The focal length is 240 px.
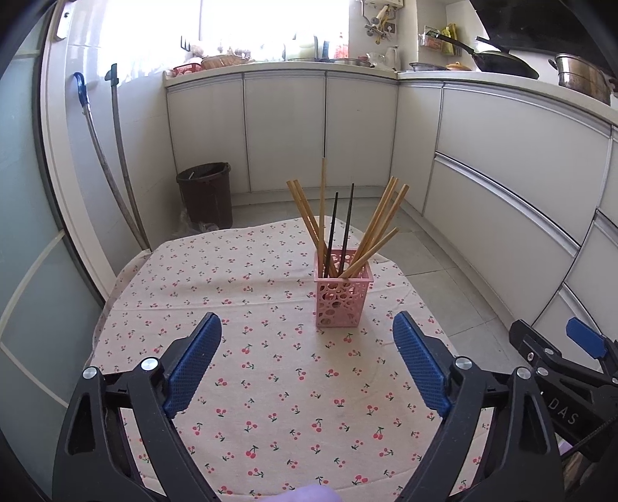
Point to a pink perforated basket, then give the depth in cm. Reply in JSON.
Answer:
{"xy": [342, 299], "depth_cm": 32.1}

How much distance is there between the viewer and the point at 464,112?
2.059 ft

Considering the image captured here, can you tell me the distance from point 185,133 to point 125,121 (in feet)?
1.46

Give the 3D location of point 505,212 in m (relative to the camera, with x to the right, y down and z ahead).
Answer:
(0.620, -0.126, 0.551)

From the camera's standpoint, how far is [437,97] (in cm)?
74.1

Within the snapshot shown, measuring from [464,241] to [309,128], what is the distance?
0.89 metres

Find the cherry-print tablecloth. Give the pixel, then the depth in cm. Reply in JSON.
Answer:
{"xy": [270, 386], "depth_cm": 27.6}

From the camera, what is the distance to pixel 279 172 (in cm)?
121.4

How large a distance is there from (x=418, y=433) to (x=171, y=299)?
458 mm

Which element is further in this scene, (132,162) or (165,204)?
(165,204)

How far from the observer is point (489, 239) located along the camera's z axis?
25.36 inches

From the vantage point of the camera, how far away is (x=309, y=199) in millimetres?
1359

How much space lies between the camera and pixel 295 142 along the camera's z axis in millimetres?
1127

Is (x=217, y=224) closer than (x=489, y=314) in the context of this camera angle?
No

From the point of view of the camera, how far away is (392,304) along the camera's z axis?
394 millimetres

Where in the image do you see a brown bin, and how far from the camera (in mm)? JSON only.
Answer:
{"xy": [206, 192], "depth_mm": 922}

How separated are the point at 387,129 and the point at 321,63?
51.5 centimetres

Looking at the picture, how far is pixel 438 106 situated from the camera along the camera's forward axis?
752mm

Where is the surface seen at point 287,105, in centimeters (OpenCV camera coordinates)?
(-10.5, -71.3, 100.5)

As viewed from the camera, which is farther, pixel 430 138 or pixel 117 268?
pixel 430 138
